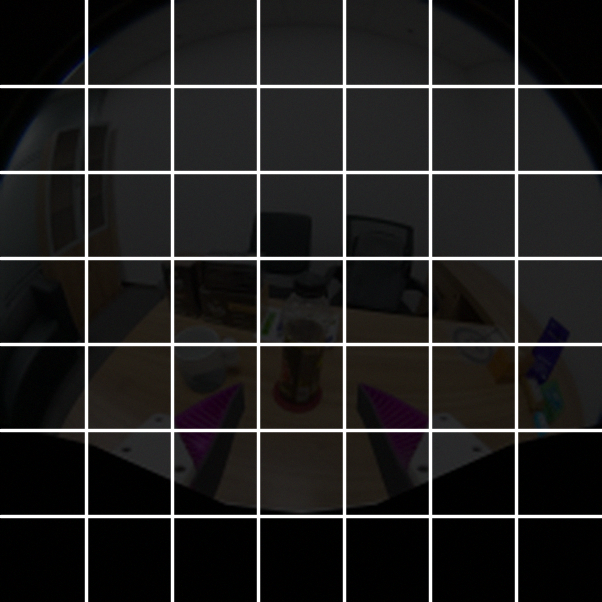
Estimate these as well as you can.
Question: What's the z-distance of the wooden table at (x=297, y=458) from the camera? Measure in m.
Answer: 0.30 m.

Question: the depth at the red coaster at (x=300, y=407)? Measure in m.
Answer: 0.38 m.

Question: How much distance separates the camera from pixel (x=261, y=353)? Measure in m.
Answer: 0.50 m.

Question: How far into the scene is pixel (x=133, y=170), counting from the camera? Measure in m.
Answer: 1.48 m.

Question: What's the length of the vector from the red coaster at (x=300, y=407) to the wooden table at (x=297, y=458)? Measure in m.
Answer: 0.10 m.

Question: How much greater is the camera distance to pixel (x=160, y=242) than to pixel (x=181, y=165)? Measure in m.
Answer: 0.35 m.

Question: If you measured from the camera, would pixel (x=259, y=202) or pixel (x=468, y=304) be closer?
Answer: Pixel (x=468, y=304).

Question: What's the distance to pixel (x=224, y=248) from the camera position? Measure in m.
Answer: 1.81 m.

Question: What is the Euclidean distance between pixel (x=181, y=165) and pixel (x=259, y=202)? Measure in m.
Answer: 0.77 m.

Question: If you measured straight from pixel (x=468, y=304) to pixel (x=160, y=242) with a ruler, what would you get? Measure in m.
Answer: 2.38 m.

